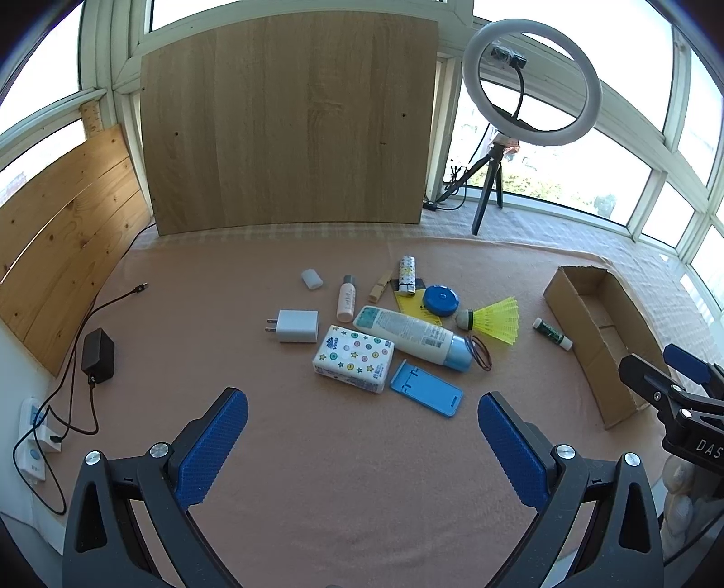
The width across the white charger works out to 1.5 in.
To fit around the tissue pack, the fingers should spread 3.0 in.
Edge to edge, the lotion bottle spans 1.7 in.
Depth comparison of the white charger and the blue round tin: the farther is the blue round tin.
Out of the blue phone stand and the green-white glue stick, the one further from the camera is the green-white glue stick.
From the lens, the wooden board is about 14.9 in away.
